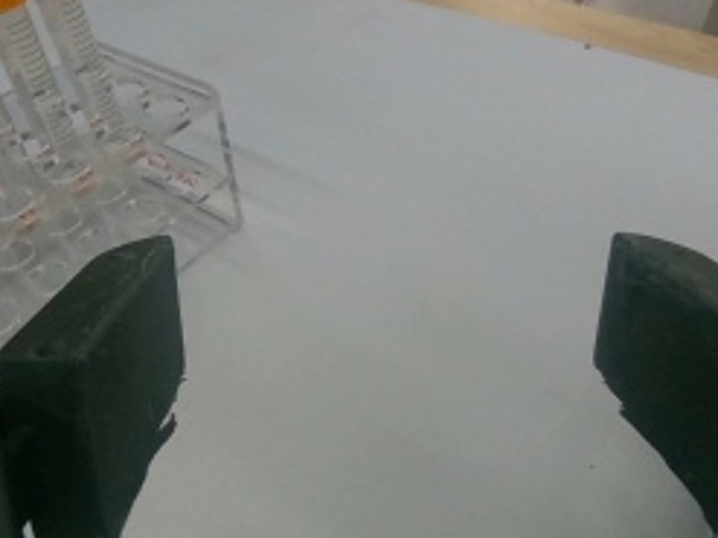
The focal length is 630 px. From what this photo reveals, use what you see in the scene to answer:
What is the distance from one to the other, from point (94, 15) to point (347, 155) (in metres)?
0.261

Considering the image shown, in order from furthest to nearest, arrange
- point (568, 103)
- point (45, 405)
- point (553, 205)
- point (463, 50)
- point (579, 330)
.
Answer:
point (463, 50) > point (568, 103) > point (553, 205) > point (579, 330) > point (45, 405)

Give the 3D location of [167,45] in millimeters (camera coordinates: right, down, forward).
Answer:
(-132, -154, 433)

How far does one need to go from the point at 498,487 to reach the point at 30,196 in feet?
0.618

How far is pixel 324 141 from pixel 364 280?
0.107 meters

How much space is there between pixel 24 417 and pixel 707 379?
0.080 m

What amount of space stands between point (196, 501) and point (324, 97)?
252 millimetres

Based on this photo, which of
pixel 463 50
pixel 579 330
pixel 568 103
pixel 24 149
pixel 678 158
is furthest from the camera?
pixel 463 50

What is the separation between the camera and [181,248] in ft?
0.954

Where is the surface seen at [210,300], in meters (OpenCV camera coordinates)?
(-0.064, 0.014, 0.271)

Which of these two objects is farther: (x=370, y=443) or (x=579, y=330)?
(x=579, y=330)

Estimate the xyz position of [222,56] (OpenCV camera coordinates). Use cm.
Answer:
(-9.0, -14.0, 41.9)

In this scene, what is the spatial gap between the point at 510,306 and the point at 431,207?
2.74 inches

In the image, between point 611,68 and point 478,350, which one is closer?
point 478,350

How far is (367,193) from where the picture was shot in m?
0.319

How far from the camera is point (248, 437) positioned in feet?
0.742

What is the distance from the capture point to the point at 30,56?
9.51 inches

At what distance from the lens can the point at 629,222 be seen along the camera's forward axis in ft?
0.984

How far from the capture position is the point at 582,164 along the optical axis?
332 millimetres

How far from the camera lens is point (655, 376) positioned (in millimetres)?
88

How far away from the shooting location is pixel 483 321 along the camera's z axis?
26.1 cm

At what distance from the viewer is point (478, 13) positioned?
0.493 metres

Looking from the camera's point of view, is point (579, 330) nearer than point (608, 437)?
No
